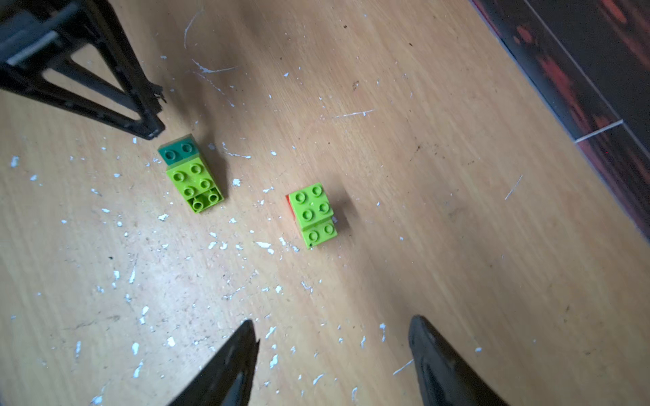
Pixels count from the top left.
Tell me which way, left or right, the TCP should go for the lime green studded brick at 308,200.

Left.

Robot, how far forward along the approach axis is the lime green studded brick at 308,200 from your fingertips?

Around 5 in.

